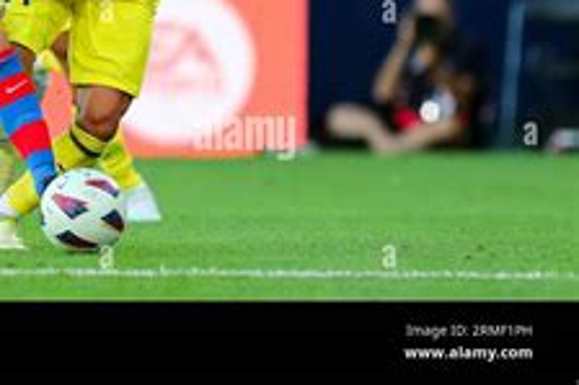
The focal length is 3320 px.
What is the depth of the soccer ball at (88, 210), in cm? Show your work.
Edges: (40, 209), (124, 209)
Physical size ≈ 28.3 cm
Size in the image = 124 - 40 = 84 px
Depth = focal length × physical size / size in the image = 3320 × 28.3 / 84 = 1118.5 cm
